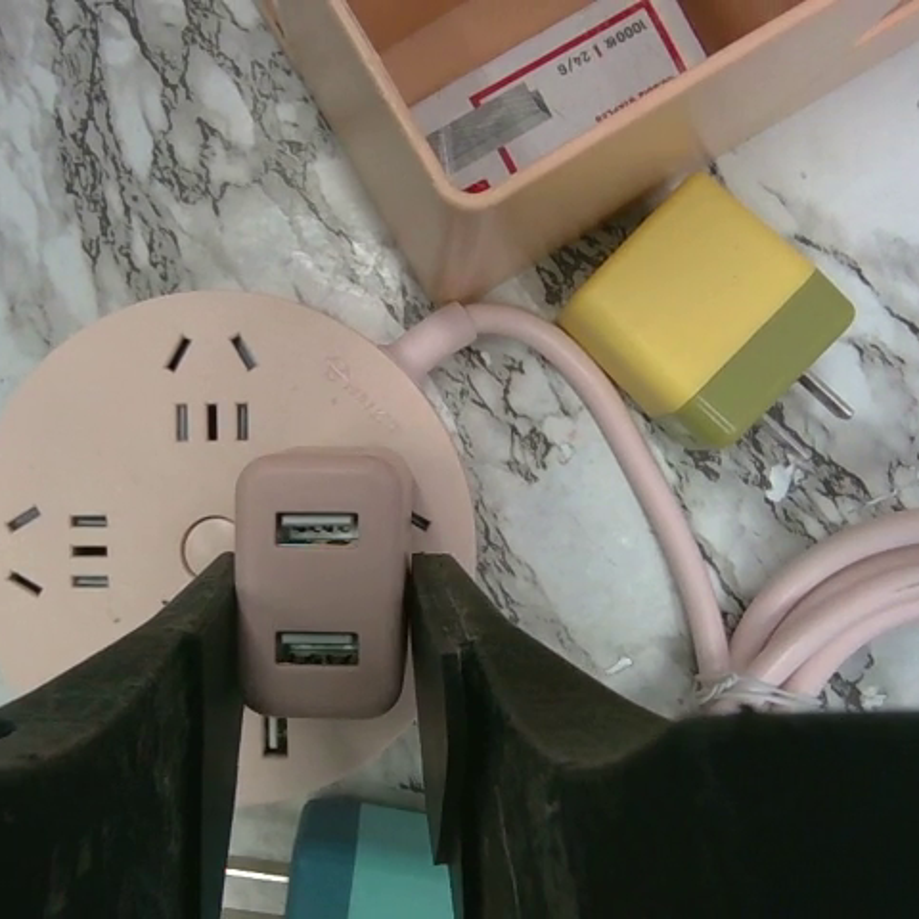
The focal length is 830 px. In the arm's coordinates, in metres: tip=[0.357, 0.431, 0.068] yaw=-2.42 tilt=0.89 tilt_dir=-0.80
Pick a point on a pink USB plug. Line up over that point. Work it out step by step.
Pink USB plug: at (322, 498)
Going straight down, the gripper lands at: (333, 567)
Gap right in the image ~ 0.001 m
Gap up in the image ~ 0.013 m
Image right, in the arm's axes = (cos(yaw), sin(yaw)) = (cos(-2.42), sin(-2.42)) = (-0.751, -0.661)
Image up, in the arm's axes = (-sin(yaw), cos(yaw)) = (0.661, -0.751)
Move = gap right * image right + gap up * image up = 0.001 * (-0.751, -0.661) + 0.013 * (0.661, -0.751) = (0.008, -0.010) m
Target = tip + move = (0.357, 0.431) + (0.008, -0.010) = (0.365, 0.421) m
Length of the move = sqrt(0.008**2 + (-0.010)**2) = 0.013 m
Lined up already (within 0.02 m)? 0.013 < 0.02, so yes
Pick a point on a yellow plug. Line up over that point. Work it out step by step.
Yellow plug: at (707, 314)
Going straight down, the gripper lands at: (333, 567)
Gap right in the image ~ 0.074 m
Gap up in the image ~ 0.048 m
Image right, in the arm's axes = (cos(yaw), sin(yaw)) = (cos(-2.42), sin(-2.42)) = (-0.751, -0.661)
Image up, in the arm's axes = (-sin(yaw), cos(yaw)) = (0.661, -0.751)
Move = gap right * image right + gap up * image up = 0.074 * (-0.751, -0.661) + 0.048 * (0.661, -0.751) = (-0.024, -0.085) m
Target = tip + move = (0.357, 0.431) + (-0.024, -0.085) = (0.333, 0.346) m
Length of the move = sqrt((-0.024)**2 + (-0.085)**2) = 0.088 m
Lined up already (within 0.02 m)? 0.088 >= 0.02, so no
